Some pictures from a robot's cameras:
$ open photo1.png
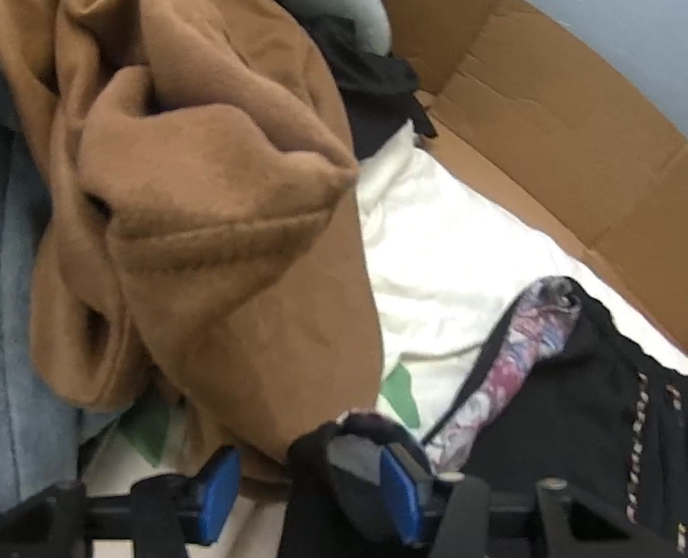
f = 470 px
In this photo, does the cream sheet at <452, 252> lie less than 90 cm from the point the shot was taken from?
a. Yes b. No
a.
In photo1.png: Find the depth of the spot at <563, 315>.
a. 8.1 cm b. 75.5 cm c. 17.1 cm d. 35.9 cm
d.
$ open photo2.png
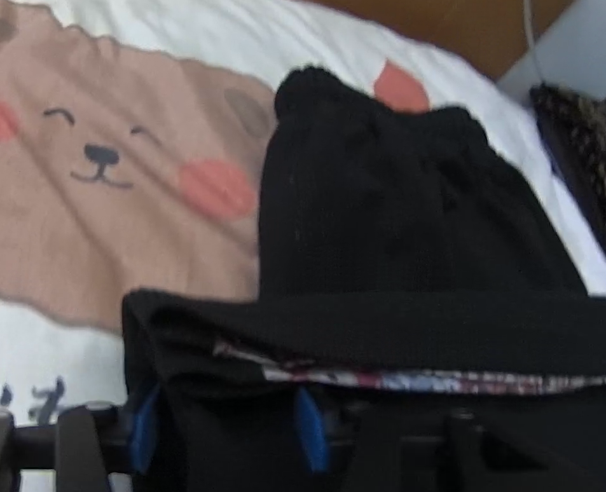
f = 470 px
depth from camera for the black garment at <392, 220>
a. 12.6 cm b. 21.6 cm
b.
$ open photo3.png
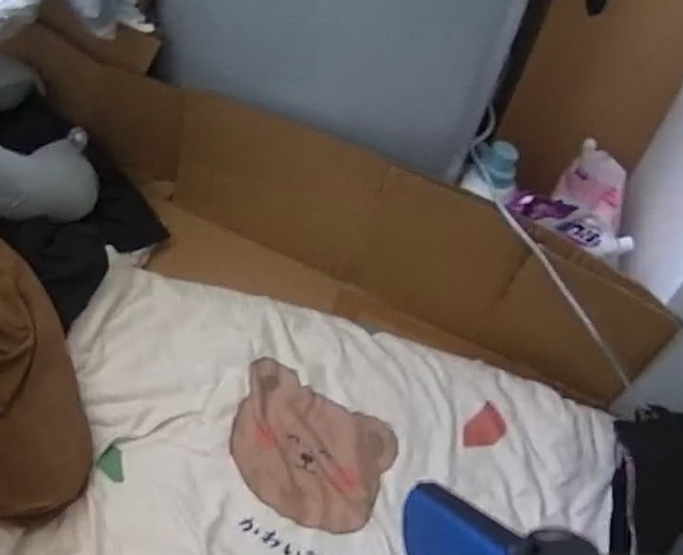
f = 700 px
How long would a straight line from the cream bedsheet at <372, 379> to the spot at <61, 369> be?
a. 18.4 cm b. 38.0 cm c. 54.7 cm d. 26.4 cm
b.
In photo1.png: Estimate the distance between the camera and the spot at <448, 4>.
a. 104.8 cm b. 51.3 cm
b.
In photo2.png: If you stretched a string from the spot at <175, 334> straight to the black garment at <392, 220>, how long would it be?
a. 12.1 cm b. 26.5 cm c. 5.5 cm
a.
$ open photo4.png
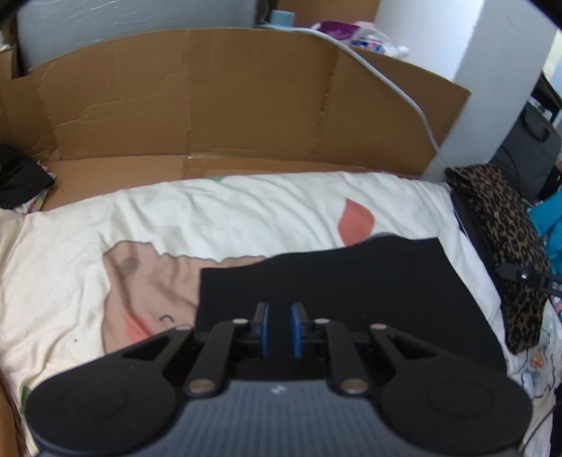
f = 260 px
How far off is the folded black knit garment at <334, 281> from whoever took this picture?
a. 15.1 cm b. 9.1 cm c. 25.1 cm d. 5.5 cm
c.
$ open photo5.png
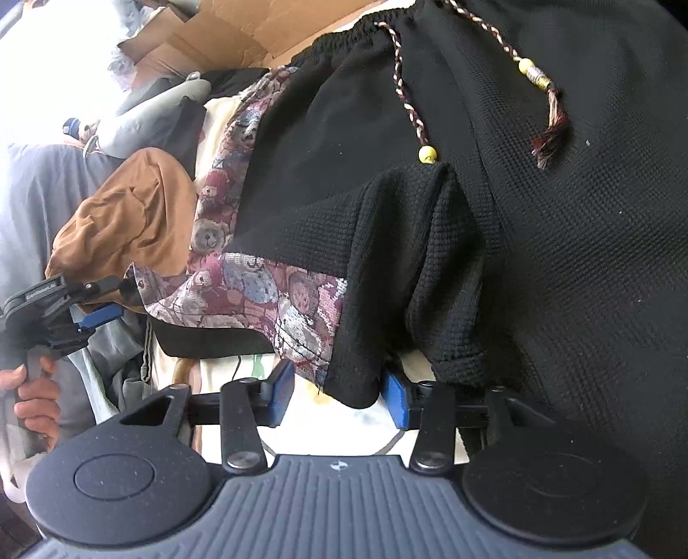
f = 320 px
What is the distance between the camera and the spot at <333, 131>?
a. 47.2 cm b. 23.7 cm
b.
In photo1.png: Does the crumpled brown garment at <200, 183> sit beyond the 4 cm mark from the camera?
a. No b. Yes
b.
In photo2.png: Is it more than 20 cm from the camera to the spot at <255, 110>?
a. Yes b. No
a.
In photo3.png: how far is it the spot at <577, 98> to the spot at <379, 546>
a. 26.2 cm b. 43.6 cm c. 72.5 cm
c.
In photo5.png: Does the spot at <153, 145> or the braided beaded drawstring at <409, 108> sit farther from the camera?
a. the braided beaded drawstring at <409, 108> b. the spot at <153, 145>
b.
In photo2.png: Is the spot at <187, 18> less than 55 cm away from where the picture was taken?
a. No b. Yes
b.
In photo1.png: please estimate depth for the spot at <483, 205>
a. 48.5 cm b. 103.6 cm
a.
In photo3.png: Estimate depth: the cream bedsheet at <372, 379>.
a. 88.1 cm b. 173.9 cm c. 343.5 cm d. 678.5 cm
a.
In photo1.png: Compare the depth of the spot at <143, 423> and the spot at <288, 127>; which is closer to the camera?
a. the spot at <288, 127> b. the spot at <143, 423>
a.
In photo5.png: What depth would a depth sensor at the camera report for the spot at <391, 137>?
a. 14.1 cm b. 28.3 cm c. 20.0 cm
c.
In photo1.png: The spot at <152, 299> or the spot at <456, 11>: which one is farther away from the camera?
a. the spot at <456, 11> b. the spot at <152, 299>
a.
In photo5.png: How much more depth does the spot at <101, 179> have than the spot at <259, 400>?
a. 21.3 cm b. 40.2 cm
b.
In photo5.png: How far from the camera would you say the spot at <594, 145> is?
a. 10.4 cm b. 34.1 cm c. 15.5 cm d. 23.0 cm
a.
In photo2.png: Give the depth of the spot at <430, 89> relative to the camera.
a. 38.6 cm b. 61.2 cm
a.
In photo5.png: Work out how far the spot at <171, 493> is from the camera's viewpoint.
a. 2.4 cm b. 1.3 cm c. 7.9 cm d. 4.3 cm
d.
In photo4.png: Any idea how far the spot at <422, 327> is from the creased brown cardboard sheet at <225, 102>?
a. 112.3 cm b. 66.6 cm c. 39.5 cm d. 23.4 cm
c.
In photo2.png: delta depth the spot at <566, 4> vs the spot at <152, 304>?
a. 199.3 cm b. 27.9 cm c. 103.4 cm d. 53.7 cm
b.
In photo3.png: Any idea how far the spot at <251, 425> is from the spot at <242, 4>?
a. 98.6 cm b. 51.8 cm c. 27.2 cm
b.
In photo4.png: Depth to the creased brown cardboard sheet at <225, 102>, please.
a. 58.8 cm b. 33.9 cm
b.
